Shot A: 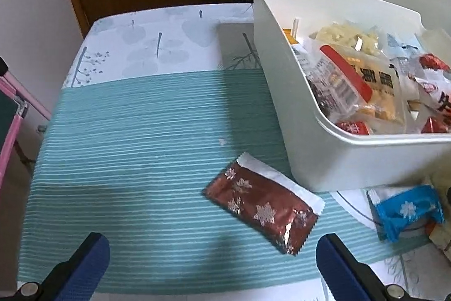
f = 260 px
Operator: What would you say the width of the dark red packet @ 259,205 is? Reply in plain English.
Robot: 1.9 inches or so.
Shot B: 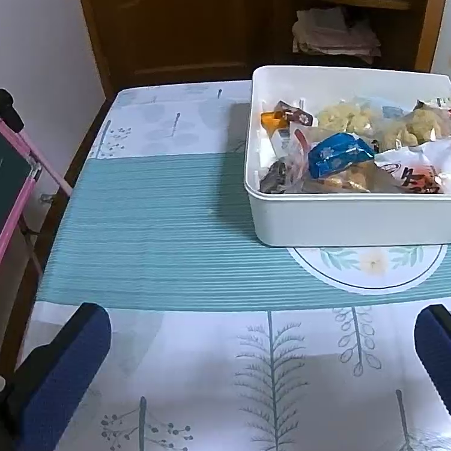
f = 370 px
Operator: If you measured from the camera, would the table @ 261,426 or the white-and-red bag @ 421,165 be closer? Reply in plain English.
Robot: The table is nearer.
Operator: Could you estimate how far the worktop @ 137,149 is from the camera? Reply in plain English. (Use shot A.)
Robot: That's 8.9 inches.
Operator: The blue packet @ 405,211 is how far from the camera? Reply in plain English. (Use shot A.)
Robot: About 6.5 inches.
